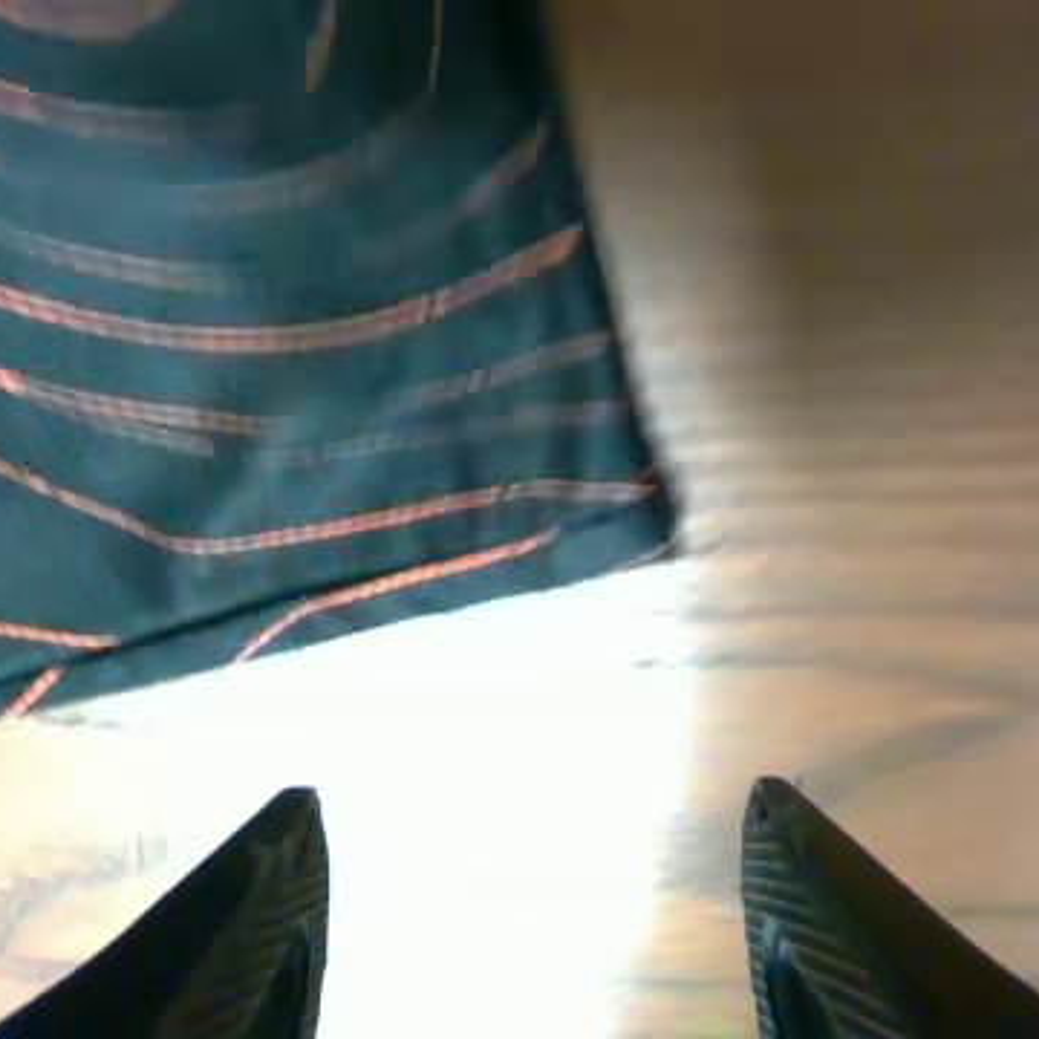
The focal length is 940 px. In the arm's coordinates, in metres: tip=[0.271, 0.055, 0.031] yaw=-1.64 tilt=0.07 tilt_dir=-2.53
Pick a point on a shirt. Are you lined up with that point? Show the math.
Shirt: pixel (50, 379)
Spot straight below the gripper: (515, 610)
Offset right in the picture ≈ -0.058 m
Offset up in the picture ≈ 0.036 m
Picture right, in the arm's axes = (cos(yaw), sin(yaw)) = (cos(-1.64), sin(-1.64)) = (-0.069, -0.998)
Picture up, in the arm's axes = (-sin(yaw), cos(yaw)) = (0.998, -0.069)
Move = offset right * picture right + offset up * picture up = -0.058 * (-0.069, -0.998) + 0.036 * (0.998, -0.069) = (0.040, 0.055) m
Goal = tip + move = (0.271, 0.055) + (0.040, 0.055) = (0.311, 0.110) m
Length of the move = sqrt(0.040^2 + 0.055^2) = 0.068 m
Lined up (within 0.02 m)? 0.068 >= 0.02, so no
